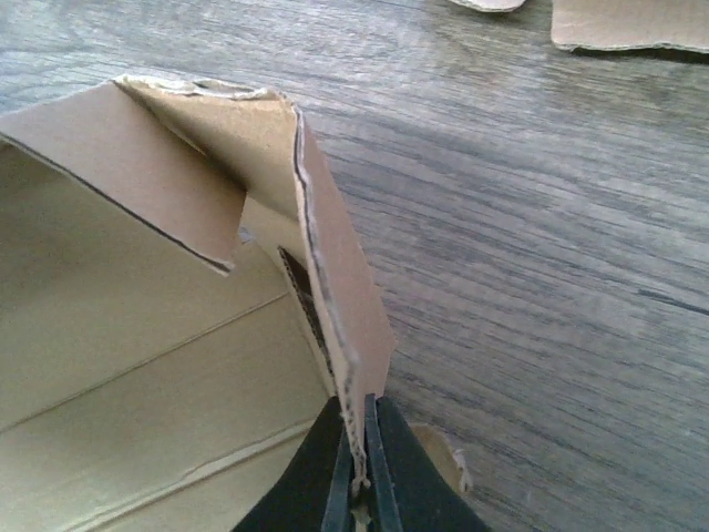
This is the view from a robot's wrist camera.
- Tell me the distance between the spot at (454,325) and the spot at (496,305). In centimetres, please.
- 1.6 cm
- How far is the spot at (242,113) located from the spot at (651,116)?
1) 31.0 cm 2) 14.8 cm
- 2
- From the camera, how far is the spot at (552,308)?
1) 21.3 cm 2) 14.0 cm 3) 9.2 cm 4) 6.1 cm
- 2
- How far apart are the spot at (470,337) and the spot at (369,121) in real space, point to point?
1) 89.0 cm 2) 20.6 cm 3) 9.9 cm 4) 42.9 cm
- 3
